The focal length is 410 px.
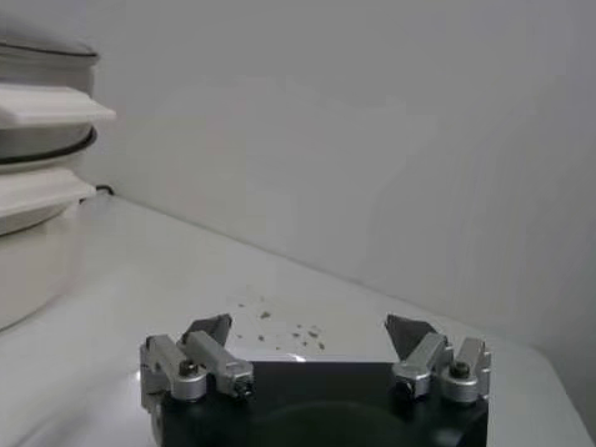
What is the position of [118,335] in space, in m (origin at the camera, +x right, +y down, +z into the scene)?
(-0.161, 0.100, 0.359)

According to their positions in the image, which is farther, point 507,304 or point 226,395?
point 507,304

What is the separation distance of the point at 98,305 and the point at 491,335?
465mm

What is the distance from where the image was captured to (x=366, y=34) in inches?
18.75

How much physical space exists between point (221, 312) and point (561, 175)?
15.78 inches

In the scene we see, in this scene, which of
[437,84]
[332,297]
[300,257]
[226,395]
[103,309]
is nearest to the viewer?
[226,395]

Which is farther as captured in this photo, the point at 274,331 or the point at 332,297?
the point at 332,297

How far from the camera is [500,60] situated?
444mm

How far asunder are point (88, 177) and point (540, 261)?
65.5cm

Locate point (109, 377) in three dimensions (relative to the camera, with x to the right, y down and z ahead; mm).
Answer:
(-148, 121, 315)

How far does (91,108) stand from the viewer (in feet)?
0.931

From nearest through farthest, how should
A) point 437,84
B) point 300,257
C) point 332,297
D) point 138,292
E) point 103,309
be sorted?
point 103,309
point 138,292
point 437,84
point 332,297
point 300,257

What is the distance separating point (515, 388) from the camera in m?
0.433

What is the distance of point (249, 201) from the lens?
57.5 centimetres

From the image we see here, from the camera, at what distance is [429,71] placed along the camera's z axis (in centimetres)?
46.7

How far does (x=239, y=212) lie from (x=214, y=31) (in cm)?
24.1

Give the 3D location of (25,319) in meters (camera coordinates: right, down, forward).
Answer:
(-0.237, 0.083, 0.348)

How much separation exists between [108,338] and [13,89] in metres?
0.213

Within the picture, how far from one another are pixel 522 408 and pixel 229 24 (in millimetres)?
549

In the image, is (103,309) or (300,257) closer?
(103,309)

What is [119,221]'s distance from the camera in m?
0.564

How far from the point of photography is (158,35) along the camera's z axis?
1.805 ft

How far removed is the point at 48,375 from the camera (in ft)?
0.989
